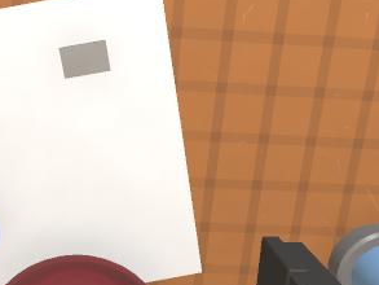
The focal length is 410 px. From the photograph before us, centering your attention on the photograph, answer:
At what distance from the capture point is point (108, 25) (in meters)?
0.355

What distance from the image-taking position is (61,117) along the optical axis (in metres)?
0.366

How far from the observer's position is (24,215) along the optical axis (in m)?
0.381

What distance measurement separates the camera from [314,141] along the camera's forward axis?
426 mm

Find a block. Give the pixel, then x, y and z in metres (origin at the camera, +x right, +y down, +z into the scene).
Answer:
(84, 58), at (-0.085, -0.068, 0.325)

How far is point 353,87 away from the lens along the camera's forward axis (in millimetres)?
420
